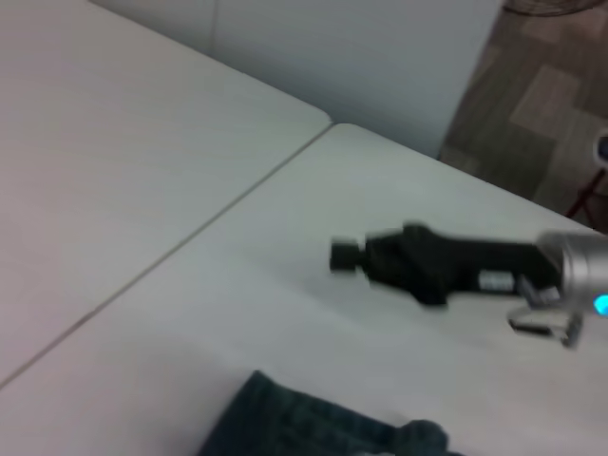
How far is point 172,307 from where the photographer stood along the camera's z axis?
496 mm

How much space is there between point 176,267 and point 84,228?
9.7 centimetres

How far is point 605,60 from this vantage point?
3.025 meters

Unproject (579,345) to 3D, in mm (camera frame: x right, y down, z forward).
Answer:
(268, 107, 555)

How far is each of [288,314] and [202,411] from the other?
12.1 cm

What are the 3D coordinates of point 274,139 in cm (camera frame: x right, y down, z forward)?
(-2.9, -11.8, 73.1)

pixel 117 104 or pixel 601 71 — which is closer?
pixel 117 104

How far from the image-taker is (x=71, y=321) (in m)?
0.466

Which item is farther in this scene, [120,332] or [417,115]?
[417,115]

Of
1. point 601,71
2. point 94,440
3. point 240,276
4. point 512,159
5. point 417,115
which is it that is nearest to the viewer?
point 94,440

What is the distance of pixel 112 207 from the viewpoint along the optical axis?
0.577 m

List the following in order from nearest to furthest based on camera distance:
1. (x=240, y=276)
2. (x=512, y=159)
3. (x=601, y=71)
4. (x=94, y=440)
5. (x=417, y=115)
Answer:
(x=94, y=440) → (x=240, y=276) → (x=417, y=115) → (x=512, y=159) → (x=601, y=71)

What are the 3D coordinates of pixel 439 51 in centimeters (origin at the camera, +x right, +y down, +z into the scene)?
(18.3, -23.3, 75.1)

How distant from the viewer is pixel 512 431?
1.528 feet

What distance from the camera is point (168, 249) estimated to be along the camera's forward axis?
0.548 meters

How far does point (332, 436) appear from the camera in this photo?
42.1 centimetres

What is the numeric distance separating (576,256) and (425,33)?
42.8cm

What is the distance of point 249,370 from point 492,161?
5.830 ft

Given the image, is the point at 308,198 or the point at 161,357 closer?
the point at 161,357

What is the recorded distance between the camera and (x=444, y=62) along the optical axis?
2.479 ft

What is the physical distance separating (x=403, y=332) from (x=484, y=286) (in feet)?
0.380

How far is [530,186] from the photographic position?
1964mm

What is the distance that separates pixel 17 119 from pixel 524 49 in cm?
279.1
